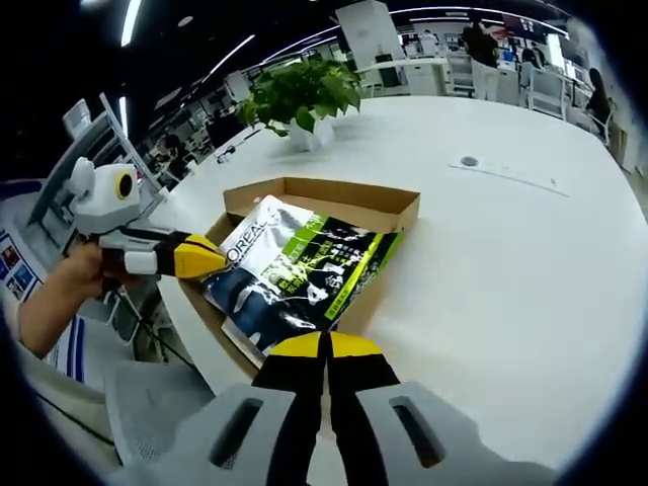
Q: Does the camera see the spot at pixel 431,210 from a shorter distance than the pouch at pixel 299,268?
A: No
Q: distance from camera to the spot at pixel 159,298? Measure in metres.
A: 1.659
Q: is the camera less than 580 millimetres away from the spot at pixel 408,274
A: Yes
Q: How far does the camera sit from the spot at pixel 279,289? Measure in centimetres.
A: 15.5
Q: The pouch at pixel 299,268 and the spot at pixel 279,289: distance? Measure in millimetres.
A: 22
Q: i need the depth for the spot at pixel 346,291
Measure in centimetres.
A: 14.2
